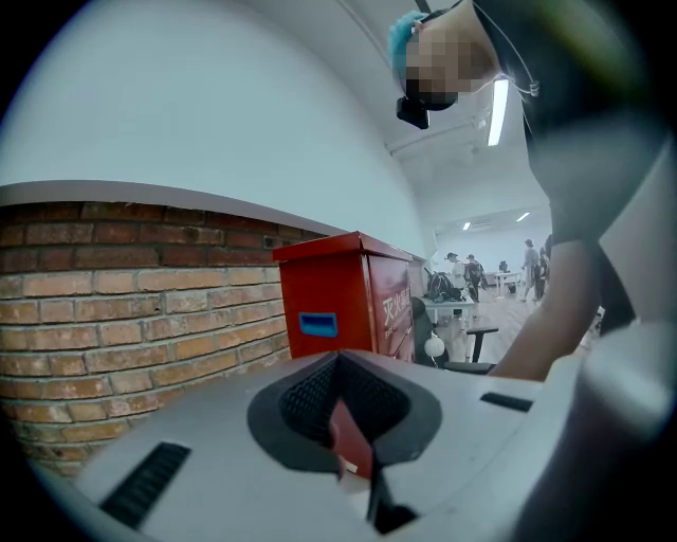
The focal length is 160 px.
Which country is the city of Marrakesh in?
Morocco
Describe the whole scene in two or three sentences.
A fisheye view looks past a grey and black gripper towards a red metal box standing by a brick wall. A person with a blurred-out face leans in from the upper right, with an arm reaching down. Several other people and some tables can be seen further back in the room.
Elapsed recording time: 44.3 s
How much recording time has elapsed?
The elapsed recording time is 44.3 seconds.
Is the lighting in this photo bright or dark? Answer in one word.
Bright
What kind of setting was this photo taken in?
It was taken indoors, in a large room with white upper walls and some brickwork.
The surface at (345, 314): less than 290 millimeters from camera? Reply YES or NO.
YES.
